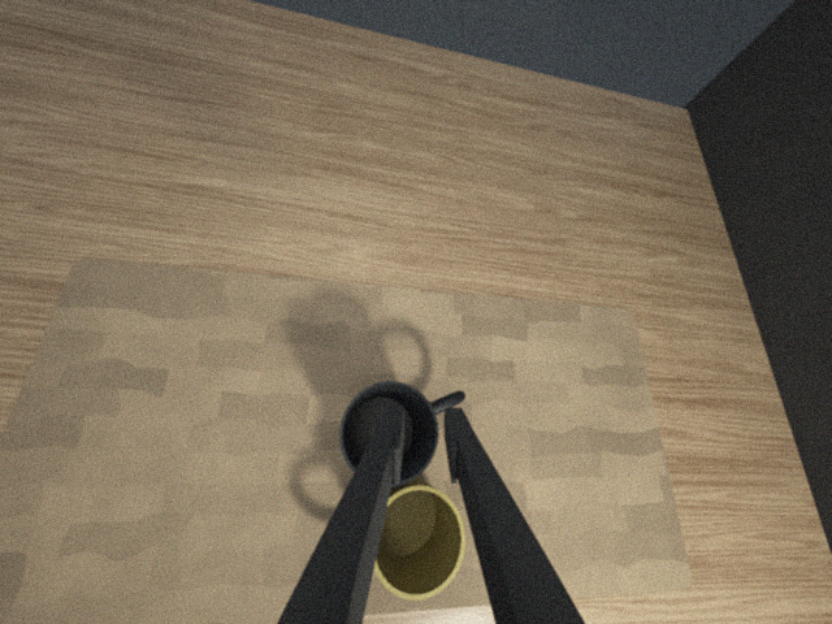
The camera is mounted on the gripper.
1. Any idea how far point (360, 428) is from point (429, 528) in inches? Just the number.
4.4
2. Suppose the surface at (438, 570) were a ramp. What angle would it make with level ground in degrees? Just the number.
90
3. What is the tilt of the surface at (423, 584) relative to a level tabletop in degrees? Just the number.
90
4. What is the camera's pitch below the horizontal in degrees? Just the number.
68
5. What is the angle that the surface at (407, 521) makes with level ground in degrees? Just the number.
0
